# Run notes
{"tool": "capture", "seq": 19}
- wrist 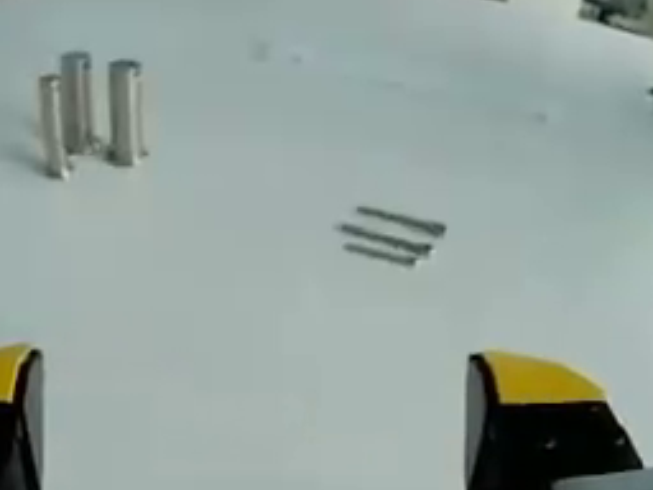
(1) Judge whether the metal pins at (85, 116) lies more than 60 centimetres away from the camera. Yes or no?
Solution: No
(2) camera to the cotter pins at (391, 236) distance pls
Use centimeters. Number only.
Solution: 30.1
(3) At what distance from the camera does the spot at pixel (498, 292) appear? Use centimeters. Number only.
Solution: 27.4
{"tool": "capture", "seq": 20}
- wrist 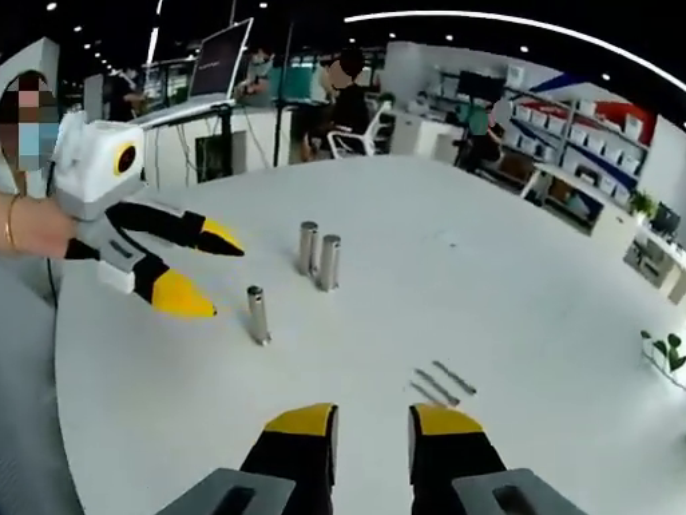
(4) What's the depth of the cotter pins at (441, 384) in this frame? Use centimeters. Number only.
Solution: 22.9
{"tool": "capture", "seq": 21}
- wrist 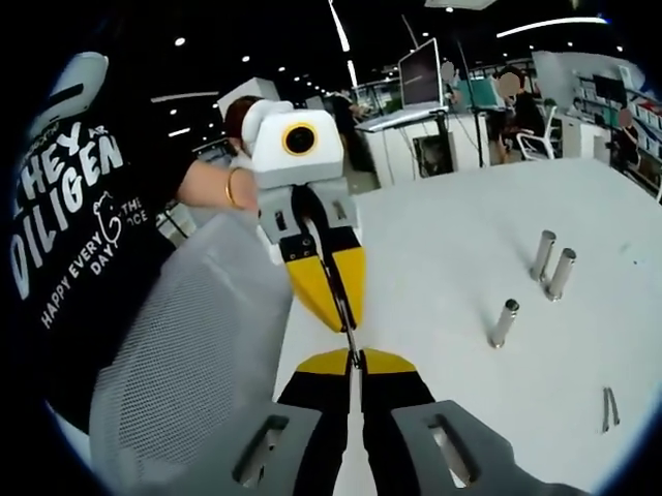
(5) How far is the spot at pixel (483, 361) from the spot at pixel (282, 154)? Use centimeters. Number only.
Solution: 25.3
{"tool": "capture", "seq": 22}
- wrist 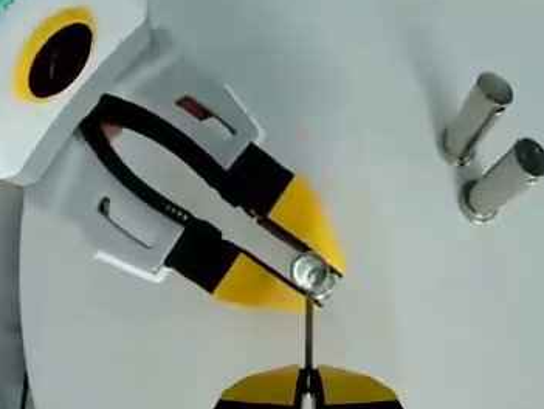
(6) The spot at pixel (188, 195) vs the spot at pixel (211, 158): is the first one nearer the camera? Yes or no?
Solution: No
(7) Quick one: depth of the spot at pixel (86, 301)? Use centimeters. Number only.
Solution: 19.3
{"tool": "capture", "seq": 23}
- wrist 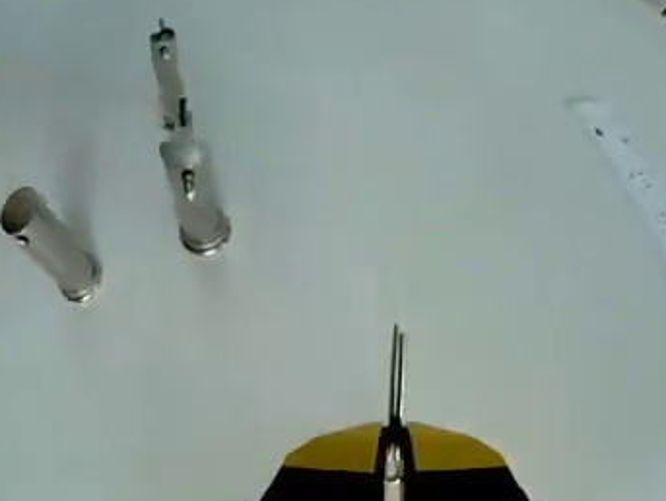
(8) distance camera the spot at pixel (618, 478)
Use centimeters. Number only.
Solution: 16.4
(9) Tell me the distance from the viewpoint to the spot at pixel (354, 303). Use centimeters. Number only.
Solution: 19.2
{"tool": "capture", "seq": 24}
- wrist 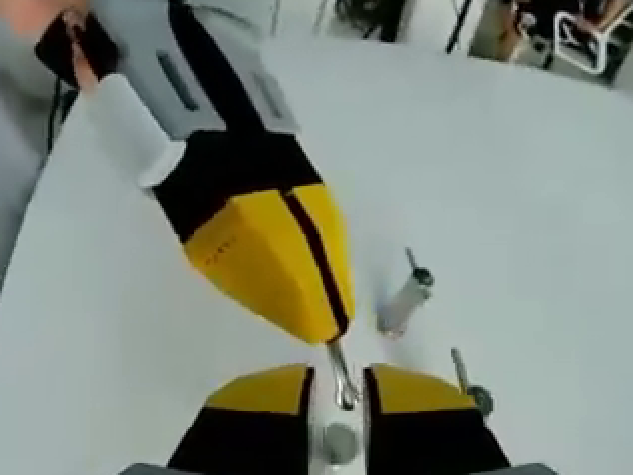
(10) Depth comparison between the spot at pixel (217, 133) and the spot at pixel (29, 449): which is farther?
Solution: spot at pixel (29, 449)
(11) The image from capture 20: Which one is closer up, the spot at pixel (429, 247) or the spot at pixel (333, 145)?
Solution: spot at pixel (429, 247)
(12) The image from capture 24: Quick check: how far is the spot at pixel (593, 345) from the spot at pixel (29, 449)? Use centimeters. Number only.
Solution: 39.9
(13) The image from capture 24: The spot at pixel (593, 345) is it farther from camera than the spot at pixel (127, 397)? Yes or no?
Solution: Yes
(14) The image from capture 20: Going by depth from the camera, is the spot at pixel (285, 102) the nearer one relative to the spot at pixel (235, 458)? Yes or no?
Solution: No
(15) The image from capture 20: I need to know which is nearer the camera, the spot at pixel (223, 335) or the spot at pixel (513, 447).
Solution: spot at pixel (513, 447)
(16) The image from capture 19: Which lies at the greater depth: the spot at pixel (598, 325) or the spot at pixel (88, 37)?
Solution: spot at pixel (88, 37)
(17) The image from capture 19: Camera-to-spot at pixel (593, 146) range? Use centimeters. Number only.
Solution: 43.9
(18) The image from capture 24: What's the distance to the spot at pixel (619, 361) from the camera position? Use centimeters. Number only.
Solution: 27.7
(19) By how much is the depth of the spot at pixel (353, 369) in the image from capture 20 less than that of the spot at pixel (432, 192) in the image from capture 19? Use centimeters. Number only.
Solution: 10.8
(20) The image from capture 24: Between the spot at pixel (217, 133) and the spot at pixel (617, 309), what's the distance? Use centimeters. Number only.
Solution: 37.4
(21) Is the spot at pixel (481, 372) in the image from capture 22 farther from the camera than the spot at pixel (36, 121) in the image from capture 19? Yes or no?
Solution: No
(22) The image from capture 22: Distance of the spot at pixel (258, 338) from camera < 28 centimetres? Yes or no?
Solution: Yes
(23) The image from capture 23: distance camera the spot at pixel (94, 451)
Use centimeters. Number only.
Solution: 14.3
